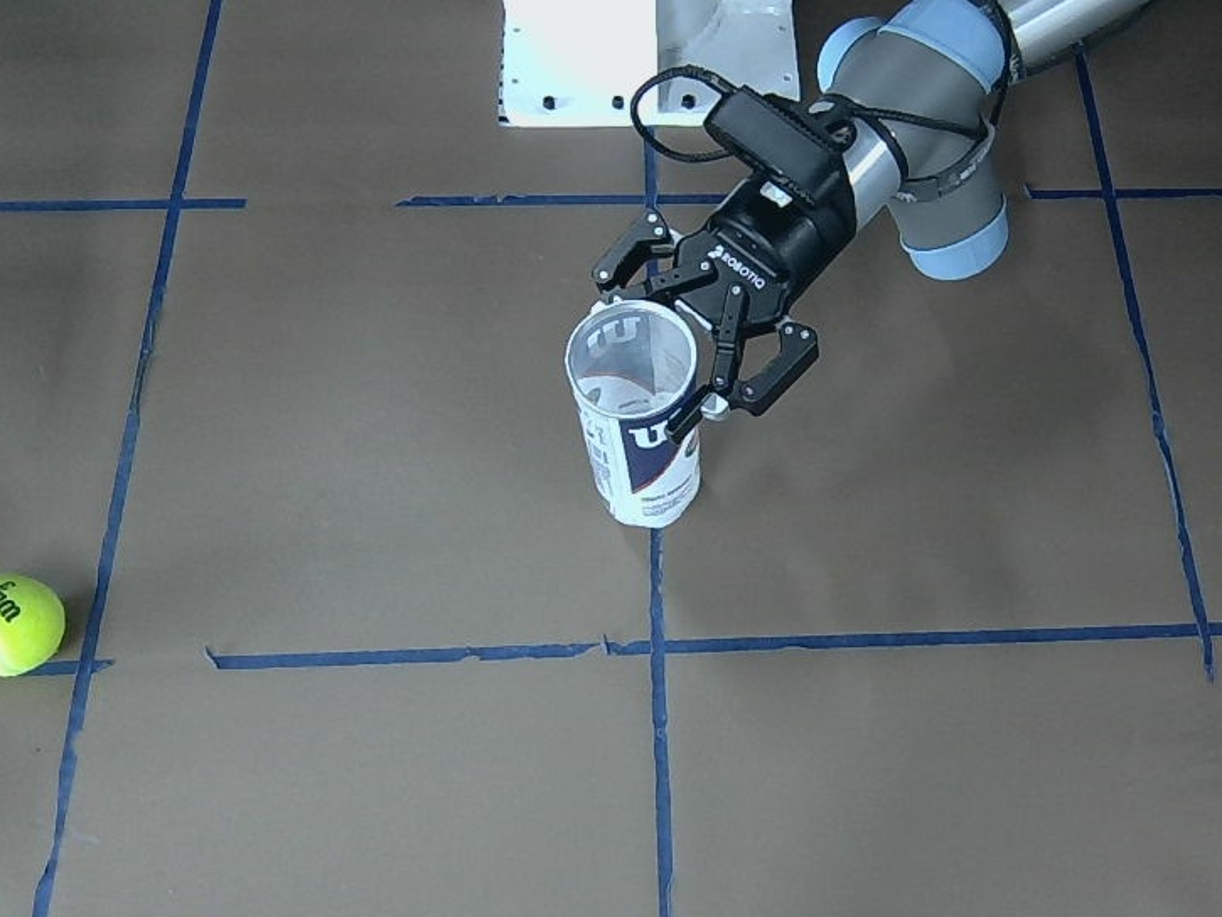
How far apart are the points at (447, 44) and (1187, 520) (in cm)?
76.6
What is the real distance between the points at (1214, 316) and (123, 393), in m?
0.879
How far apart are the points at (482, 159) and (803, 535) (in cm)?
44.1
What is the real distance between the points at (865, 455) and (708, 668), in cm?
20.9
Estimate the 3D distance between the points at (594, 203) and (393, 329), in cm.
20.3
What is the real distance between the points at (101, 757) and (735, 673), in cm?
43.2
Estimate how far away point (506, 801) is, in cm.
78.7
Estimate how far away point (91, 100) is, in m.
1.014
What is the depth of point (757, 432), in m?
0.909
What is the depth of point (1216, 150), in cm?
105.3
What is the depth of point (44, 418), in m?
0.886
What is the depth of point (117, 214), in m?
0.967
